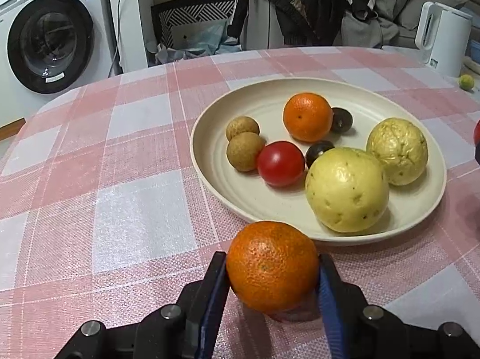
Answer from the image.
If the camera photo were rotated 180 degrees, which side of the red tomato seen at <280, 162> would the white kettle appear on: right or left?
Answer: left
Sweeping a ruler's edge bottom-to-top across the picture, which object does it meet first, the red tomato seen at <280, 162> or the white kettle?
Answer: the red tomato
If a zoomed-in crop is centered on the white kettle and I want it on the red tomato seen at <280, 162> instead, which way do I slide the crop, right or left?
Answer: left
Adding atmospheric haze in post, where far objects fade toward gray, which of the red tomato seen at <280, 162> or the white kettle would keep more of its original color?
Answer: the red tomato
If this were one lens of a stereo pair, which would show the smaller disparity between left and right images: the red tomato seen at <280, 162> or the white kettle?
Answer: the white kettle
